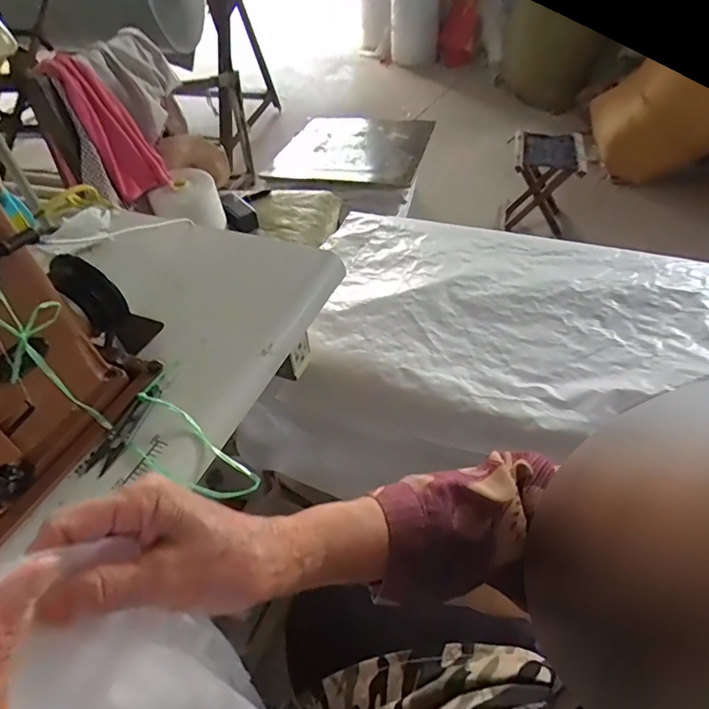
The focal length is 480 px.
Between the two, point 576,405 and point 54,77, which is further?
point 54,77

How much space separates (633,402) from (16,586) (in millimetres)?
686

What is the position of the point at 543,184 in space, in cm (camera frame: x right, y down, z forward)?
(71.4, -64.1, 182.6)

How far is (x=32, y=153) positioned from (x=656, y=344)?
6.625 ft

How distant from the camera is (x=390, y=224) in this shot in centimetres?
111.1

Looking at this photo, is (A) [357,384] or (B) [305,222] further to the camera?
(B) [305,222]

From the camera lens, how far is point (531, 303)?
0.822 metres

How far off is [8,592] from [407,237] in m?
0.973

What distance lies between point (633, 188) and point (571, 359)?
174.0 cm

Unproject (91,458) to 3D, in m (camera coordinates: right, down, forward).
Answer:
(-0.242, 0.095, 0.444)

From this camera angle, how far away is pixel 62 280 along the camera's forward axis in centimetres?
48.6

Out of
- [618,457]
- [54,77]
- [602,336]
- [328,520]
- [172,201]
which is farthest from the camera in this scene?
[172,201]

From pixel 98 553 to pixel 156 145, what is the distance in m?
1.121

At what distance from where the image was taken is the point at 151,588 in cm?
22.2

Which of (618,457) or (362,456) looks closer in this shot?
(618,457)

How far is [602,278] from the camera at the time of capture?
837mm

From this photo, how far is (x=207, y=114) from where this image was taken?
2.156 meters

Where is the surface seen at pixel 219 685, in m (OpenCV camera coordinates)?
(-0.085, 0.207, 0.302)

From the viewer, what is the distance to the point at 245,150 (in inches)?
89.09

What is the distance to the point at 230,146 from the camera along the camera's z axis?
2.416m

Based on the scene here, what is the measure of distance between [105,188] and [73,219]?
15.01 inches

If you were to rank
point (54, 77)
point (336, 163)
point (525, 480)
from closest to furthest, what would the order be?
point (525, 480), point (54, 77), point (336, 163)

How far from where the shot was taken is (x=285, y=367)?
2.397 feet
